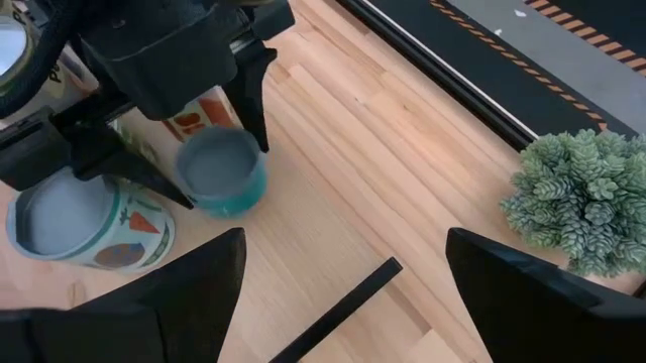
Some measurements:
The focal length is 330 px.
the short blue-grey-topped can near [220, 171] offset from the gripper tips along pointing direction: 0.148 meters
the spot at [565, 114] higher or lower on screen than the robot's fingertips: higher
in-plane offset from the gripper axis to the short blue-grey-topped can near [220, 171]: 0.089 meters to the left, 0.025 meters down
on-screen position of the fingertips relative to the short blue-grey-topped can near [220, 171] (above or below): below
